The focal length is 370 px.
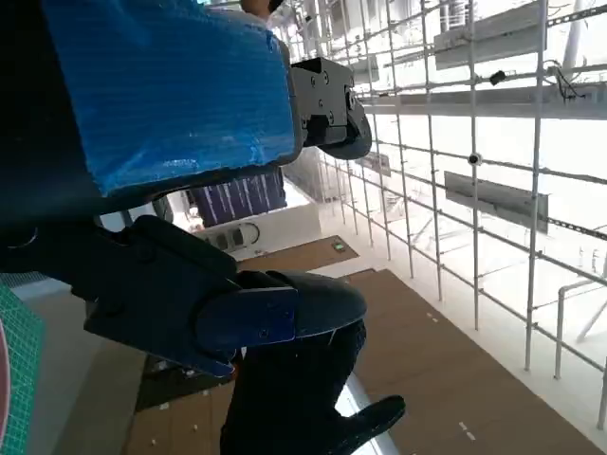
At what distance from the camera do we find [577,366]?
2616 mm

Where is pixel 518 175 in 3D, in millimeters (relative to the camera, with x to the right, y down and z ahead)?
(1647, -413, 2818)

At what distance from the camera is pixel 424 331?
10.534ft

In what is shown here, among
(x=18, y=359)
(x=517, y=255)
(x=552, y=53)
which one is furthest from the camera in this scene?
(x=517, y=255)

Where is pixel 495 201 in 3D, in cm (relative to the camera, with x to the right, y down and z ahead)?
(162.3, -24.0, 311.0)

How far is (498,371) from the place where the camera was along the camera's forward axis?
268.6 cm

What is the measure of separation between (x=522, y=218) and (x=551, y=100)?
3.124 ft

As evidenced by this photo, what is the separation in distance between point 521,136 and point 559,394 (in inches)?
70.86

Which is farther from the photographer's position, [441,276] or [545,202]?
[441,276]

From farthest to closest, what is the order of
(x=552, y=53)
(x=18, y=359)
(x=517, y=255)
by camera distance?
(x=517, y=255) > (x=552, y=53) > (x=18, y=359)

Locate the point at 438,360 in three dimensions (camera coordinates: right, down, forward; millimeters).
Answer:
(1055, 1014, 2868)

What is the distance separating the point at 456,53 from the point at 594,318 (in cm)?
220.7

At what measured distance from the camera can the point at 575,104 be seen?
85.16 inches

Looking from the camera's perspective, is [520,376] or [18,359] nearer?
[18,359]

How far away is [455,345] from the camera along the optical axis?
2997mm

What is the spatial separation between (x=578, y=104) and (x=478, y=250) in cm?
161.6

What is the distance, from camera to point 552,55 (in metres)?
2.21

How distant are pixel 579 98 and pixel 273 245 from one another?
4.03 meters

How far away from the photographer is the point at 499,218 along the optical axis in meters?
3.14

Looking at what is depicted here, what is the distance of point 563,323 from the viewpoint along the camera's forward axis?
2.74 metres

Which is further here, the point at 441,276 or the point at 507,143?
the point at 441,276

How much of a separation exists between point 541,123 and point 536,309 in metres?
1.47

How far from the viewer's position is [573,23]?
6.722 ft
